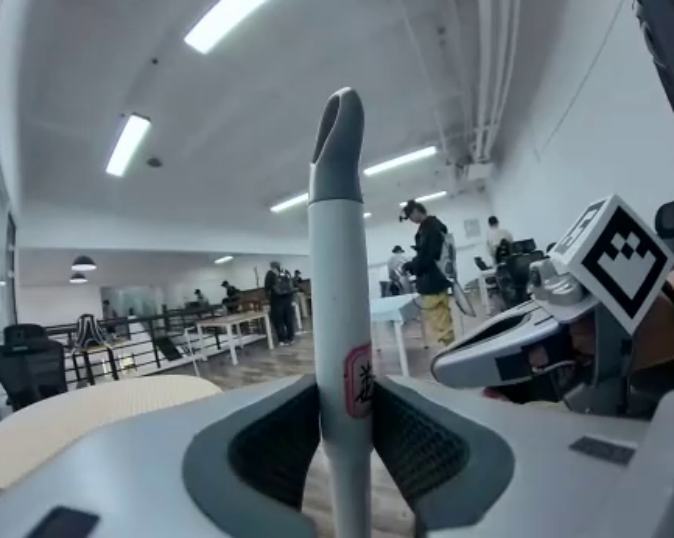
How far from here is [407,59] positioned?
2.322 meters

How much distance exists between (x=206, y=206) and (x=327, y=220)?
5244 mm

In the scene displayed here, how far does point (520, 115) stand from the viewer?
2563mm

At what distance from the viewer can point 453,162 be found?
187.73 inches

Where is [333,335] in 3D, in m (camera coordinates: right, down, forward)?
(-0.001, 0.026, 0.089)

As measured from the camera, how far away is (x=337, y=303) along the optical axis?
89 millimetres

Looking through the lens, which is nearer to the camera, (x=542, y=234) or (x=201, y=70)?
(x=201, y=70)

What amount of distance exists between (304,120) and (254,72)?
1099 mm

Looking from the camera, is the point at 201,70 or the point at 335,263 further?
the point at 201,70

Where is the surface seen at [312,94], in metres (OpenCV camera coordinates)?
(-0.347, -2.369, 2.729)

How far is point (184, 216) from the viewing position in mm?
4007

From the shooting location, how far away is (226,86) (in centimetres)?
226.9

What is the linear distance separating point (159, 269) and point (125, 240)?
61.87 inches

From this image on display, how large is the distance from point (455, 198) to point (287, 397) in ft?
21.825

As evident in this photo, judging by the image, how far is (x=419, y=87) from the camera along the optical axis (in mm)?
2811

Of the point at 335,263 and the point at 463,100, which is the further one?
the point at 463,100

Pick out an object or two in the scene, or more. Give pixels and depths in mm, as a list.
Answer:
- upright white handle (340, 331): 89 mm

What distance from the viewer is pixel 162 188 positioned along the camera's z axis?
358.3cm
